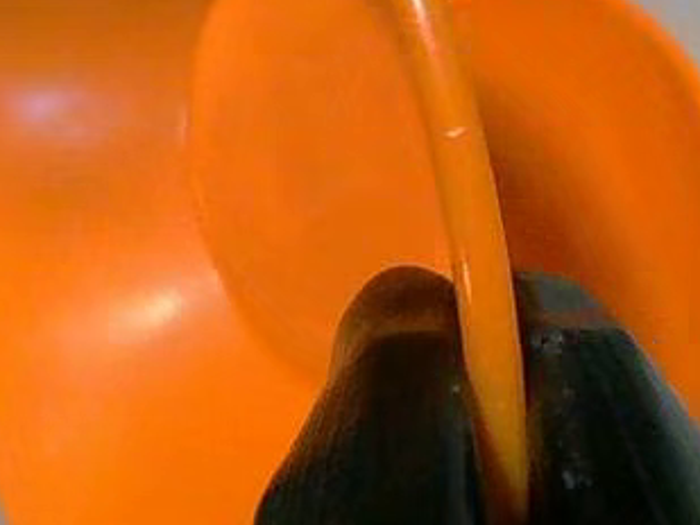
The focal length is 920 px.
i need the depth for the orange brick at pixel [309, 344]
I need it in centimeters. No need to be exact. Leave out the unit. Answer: Not in this picture
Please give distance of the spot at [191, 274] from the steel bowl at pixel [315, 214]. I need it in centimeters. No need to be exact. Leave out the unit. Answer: Not in this picture
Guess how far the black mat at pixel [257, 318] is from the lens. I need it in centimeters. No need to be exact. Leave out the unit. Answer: Not in this picture
